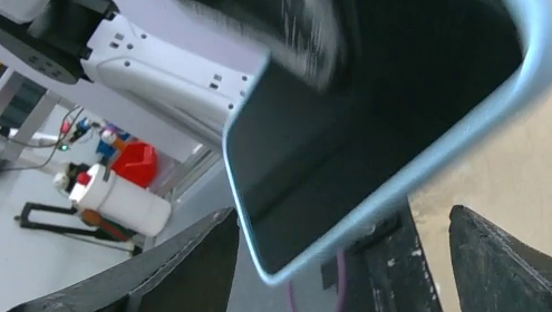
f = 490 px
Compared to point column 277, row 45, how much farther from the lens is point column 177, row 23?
60.6 cm
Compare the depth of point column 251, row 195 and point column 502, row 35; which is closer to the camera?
point column 502, row 35
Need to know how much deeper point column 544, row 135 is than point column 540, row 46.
32.4 cm
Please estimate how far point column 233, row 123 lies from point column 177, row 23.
58.9 cm
